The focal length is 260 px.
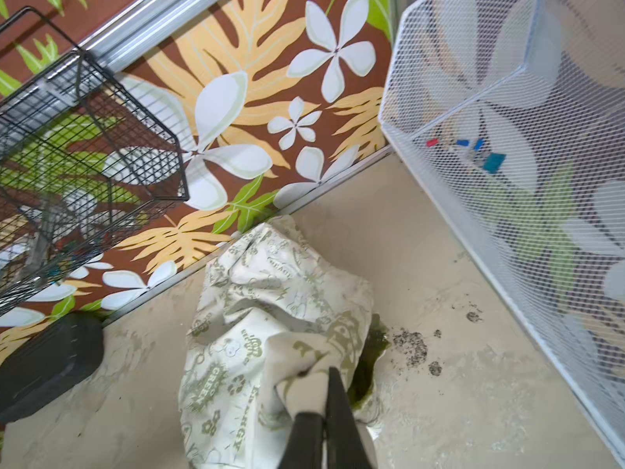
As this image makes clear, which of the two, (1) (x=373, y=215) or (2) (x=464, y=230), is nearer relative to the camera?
(2) (x=464, y=230)

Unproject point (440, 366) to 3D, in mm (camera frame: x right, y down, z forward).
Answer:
(197, 188, 398)

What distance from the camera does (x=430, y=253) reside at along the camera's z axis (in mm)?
463

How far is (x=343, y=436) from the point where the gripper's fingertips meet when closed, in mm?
31

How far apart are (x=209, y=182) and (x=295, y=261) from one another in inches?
8.74

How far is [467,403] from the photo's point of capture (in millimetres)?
371

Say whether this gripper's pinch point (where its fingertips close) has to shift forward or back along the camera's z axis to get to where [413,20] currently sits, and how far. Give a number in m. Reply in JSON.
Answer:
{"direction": "forward", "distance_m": 0.093}

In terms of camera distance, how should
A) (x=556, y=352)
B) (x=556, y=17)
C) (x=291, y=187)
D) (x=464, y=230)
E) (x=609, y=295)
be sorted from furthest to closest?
(x=291, y=187), (x=609, y=295), (x=556, y=17), (x=464, y=230), (x=556, y=352)

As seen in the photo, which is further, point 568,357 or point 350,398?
point 350,398

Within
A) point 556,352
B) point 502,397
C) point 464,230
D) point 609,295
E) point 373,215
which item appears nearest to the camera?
point 556,352

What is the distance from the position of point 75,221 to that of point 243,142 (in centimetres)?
31.3

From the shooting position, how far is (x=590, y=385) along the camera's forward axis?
13.1 cm

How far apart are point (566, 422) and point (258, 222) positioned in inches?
24.30

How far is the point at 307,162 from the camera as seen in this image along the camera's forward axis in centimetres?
55.7

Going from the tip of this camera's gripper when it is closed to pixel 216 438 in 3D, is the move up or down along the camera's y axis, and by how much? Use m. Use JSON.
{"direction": "down", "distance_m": 0.224}

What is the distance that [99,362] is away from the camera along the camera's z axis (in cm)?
62.8

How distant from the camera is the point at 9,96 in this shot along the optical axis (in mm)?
280

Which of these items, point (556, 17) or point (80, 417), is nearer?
point (556, 17)

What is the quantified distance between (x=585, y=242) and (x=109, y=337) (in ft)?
2.976

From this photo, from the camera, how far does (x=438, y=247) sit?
1.516 ft

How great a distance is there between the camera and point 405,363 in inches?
16.37

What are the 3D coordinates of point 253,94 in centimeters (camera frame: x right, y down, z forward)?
(-9.0, -20.0, 40.7)

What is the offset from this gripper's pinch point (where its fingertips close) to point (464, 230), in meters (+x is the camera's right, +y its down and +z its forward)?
(0.102, -0.053, 0.084)

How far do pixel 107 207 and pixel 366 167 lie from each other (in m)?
0.508

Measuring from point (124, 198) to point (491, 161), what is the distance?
538 millimetres

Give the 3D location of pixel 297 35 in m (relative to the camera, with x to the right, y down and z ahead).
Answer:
(-0.021, -0.257, 0.364)

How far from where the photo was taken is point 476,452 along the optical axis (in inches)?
13.77
